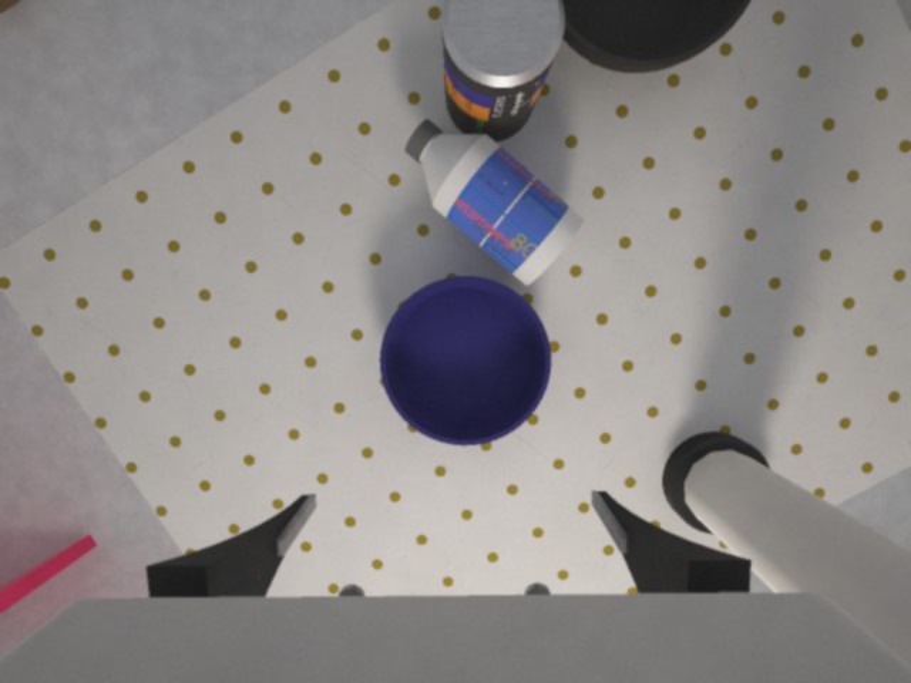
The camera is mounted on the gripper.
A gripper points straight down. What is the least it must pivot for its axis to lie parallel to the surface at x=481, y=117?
0°
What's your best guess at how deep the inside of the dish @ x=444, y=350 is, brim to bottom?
36 millimeters
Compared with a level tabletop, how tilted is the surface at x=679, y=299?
0°
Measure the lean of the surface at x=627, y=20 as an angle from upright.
90°
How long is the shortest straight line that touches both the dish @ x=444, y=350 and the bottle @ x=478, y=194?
10 millimeters
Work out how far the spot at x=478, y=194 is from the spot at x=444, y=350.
138 millimeters
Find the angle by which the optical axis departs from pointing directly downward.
6°
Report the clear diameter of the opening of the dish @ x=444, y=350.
129 millimeters
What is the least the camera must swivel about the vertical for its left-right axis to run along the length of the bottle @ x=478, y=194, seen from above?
40°
